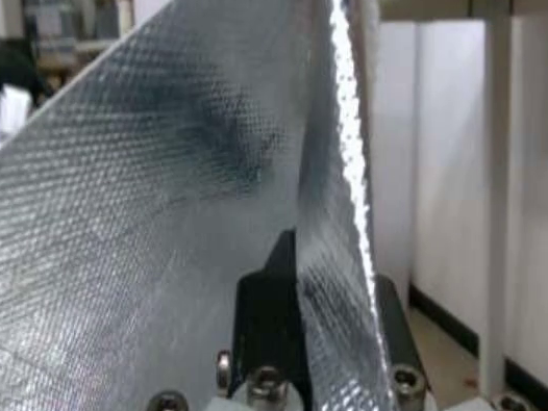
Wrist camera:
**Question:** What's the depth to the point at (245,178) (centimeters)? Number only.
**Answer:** 17.4

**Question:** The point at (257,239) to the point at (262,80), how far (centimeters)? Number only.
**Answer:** 4.1

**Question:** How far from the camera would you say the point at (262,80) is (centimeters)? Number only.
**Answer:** 16.3

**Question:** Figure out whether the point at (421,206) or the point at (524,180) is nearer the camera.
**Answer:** point at (524,180)

